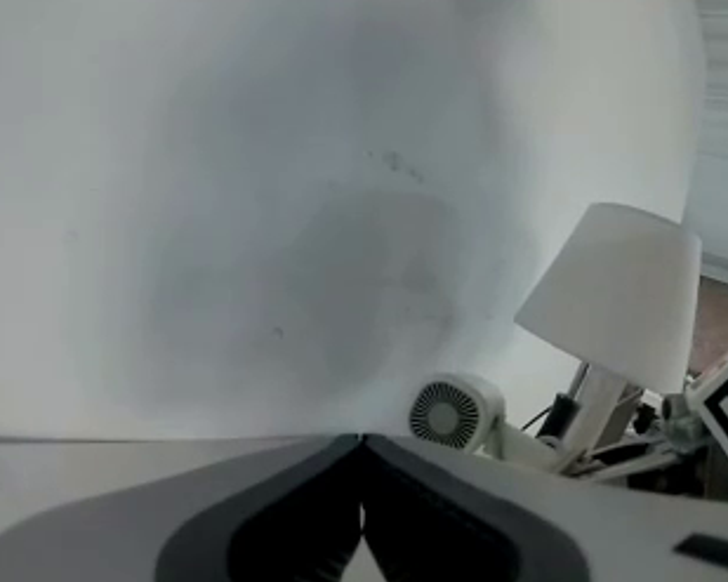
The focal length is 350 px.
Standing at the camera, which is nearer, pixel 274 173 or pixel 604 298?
pixel 274 173

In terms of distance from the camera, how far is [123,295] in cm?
23.4

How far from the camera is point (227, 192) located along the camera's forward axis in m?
0.255

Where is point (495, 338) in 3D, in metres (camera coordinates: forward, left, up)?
(0.574, -0.219, -0.080)

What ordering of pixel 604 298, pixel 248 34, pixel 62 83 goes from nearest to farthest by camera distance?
pixel 62 83 → pixel 248 34 → pixel 604 298

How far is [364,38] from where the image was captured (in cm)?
26.9

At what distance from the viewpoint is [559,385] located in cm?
87.8

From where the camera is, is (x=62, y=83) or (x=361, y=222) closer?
(x=62, y=83)

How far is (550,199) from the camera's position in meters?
0.540

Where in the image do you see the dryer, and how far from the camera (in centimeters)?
[453, 413], 27.8 centimeters

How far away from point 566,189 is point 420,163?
372 mm

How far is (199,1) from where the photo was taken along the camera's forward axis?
188mm

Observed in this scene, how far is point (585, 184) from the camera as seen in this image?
611 millimetres

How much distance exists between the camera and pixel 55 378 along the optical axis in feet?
0.717

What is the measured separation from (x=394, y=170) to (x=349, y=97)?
3.39 inches

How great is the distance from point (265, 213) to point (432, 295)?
0.240 metres

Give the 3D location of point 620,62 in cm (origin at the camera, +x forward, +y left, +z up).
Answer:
(57.9, -55.6, 48.1)

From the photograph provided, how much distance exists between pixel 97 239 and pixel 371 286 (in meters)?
0.253
